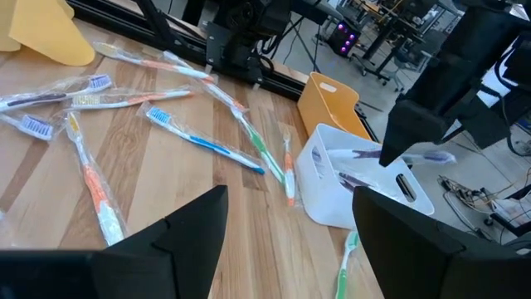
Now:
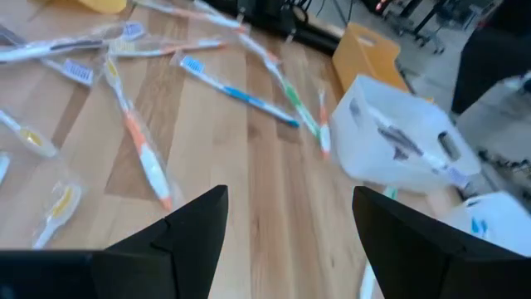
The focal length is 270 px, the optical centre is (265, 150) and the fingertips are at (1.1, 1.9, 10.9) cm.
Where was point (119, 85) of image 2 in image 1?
[80, 140]
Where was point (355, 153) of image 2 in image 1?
[318, 199]
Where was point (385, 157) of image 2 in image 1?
[345, 203]
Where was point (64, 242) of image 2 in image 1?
out of view
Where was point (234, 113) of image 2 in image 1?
[199, 163]
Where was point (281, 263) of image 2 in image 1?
out of view
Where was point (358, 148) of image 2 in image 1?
[320, 195]
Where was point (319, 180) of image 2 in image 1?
[284, 229]
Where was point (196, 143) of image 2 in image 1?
[159, 196]
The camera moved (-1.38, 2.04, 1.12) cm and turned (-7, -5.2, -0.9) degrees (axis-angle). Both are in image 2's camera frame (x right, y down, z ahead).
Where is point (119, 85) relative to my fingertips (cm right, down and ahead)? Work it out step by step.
Match in image 1: (80, 140)
Lens distortion: small
Without the rotation = (80, 140) rotated by (7, 5.2, 0.9) degrees = (112, 106)
Disparity in y = 106 − 85 = 21 px
Pixels from centre = 106 − 150 = -44 px
Depth = (focal length × move down − pixels from centre × move ahead) / disparity = (270 × 2.04 − (-44) × 1.12) / 21 = (550.8 − (-49.28)) / 21 = 600.08 / 21 = 28.6 cm
Right of the camera = (x − centre x) × depth / focal length = (119 − 265) × 28.6 / 270 = -15.5 cm
Down from the camera = (y − centre y) × depth / focal length = (85 − 150) × 28.6 / 270 = -6.9 cm
From the fingertips = (right, down, depth) − fingertips = (-15.5, -6.9, 28.6) − (1.1, 1.9, 10.9) = (-16.6, -8.8, 17.7) cm
Is that point where the fingertips would close? no
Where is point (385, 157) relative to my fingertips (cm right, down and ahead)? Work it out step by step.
Match in image 1: (345, 203)
Lens distortion: small
Without the rotation = (345, 203) rotated by (7, 5.2, 0.9) degrees = (370, 172)
Disparity in x = 370 − 385 = -15 px
Pixels from centre = 370 − 265 = 105 px
Depth = (focal length × move right − pixels from centre × move ahead) / disparity = (270 × (-1.38) − 105 × 1.12) / (-15) = (-372.6 − 117.6) / (-15) = -490.2 / (-15) = 32.7 cm
Right of the camera = (x − centre x) × depth / focal length = (385 − 265) × 32.7 / 270 = 14.5 cm
Down from the camera = (y − centre y) × depth / focal length = (157 − 150) × 32.7 / 270 = 0.8 cm
From the fingertips = (right, down, depth) − fingertips = (14.5, 0.8, 32.7) − (1.1, 1.9, 10.9) = (13.4, -1.1, 21.8) cm
Is that point where the fingertips would close? no
